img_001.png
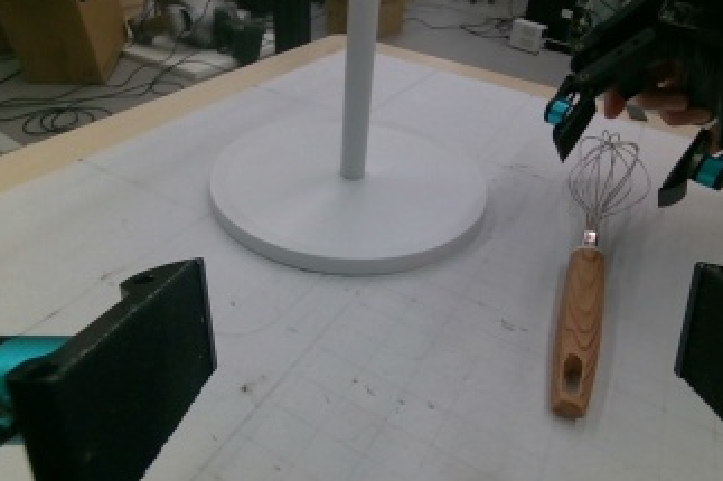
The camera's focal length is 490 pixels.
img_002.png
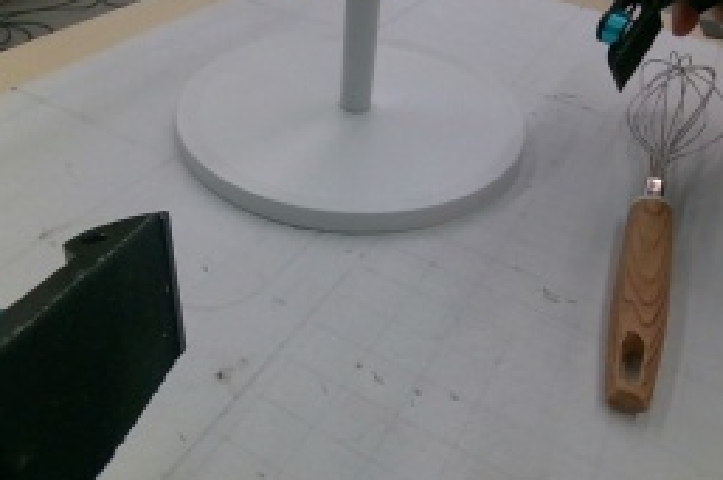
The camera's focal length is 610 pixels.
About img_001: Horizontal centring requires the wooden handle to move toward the left.
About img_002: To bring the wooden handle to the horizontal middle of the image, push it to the left.
